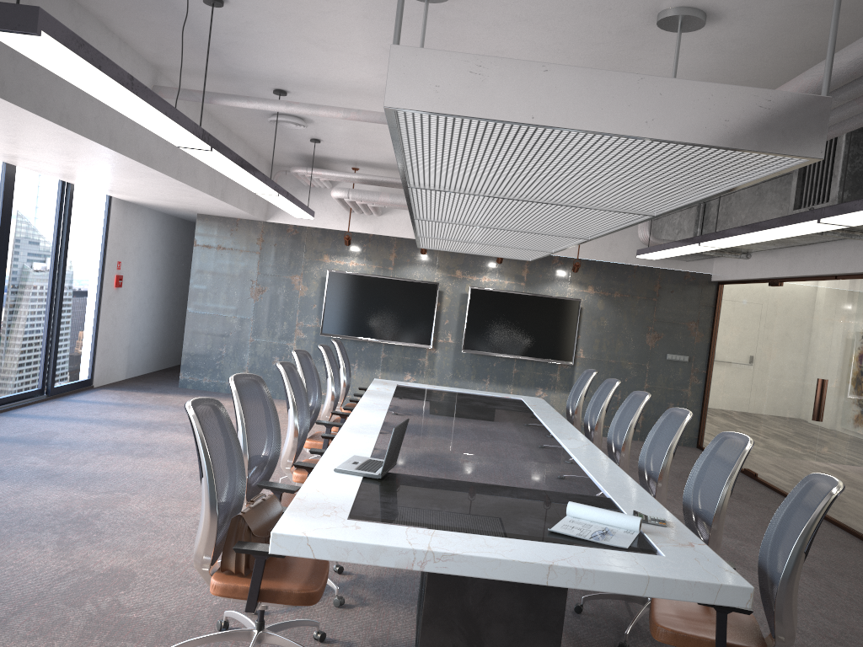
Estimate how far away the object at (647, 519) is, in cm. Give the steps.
Opposite edges: (632, 514), (666, 524)
True span ≈ 17.8 cm
Span in the image = sqrt((666 - 632)^2 + (524 - 514)^2) = 35 px
Focal length ≈ 750 px
Distance = focal length * true span / span in the image = 750 * 17.8 / 35 = 381.4 cm
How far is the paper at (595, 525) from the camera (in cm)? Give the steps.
Opposite edges: (564, 517), (638, 534)
True span ≈ 35.1 cm
Span in the image = sqrt((638 - 564)^2 + (534 - 517)^2) = 76 px
Distance = focal length * true span / span in the image = 750 * 35.1 / 76 = 346.4 cm
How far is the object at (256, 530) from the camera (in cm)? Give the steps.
Opposite edges: (268, 491), (228, 572)
True span ≈ 40.0 cm
Span in the image = sqrt((268 - 228)^2 + (572 - 491)^2) = 90 px
Distance = focal length * true span / span in the image = 750 * 40.0 / 90 = 333.3 cm
